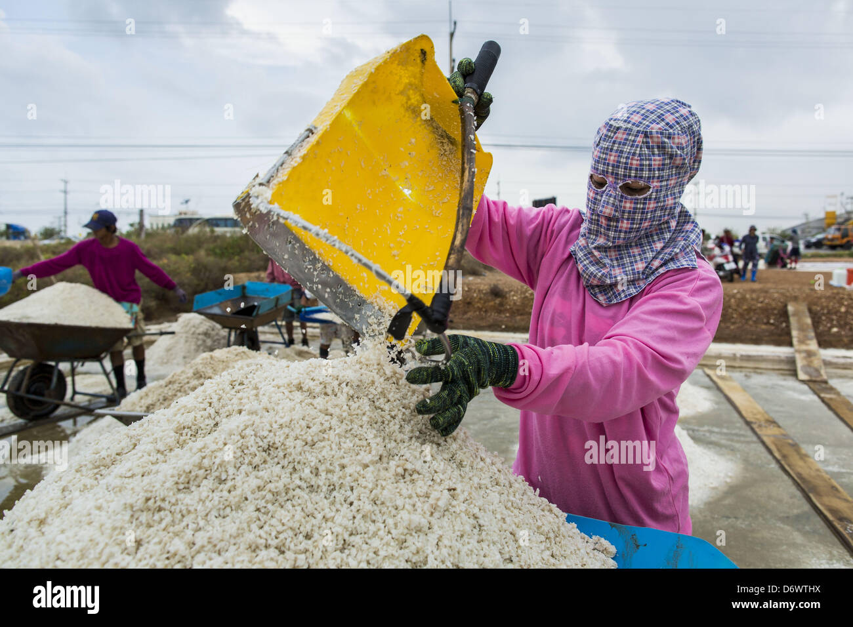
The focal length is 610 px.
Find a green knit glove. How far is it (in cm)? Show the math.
Pixel: (461, 376)
Endpoints: (415, 408), (506, 345)
Size in the image = sqrt((506 - 415)^2 + (408 - 345)^2) = 111 px
True size: about 15.5 cm
Distance from the camera = focal length * true size / size in the image = 610 * 15.5 / 111 = 85.2 cm
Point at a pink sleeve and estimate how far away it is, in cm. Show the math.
Pixel: (622, 356)
Endpoints: (520, 408), (721, 304)
Size in the image = sqrt((721 - 520)^2 + (408 - 304)^2) = 226 px
True size: about 31.8 cm
Distance from the camera = focal length * true size / size in the image = 610 * 31.8 / 226 = 85.8 cm
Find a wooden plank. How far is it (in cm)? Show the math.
Pixel: (805, 345)
Endpoints: (795, 303), (813, 380)
Size in the image = sqrt((813 - 795)^2 + (380 - 303)^2) = 79 px
True size: about 54.5 cm
Distance from the camera = focal length * true size / size in the image = 610 * 54.5 / 79 = 420.8 cm
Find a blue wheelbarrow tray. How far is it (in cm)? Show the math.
Pixel: (653, 546)
Endpoints: (565, 521), (736, 565)
Size in the image = sqrt((736 - 565)^2 + (565 - 521)^2) = 177 px
True size: about 27.7 cm
Distance from the camera = focal length * true size / size in the image = 610 * 27.7 / 177 = 95.5 cm
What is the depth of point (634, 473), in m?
1.005
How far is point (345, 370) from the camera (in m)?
1.027
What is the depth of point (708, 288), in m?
0.951
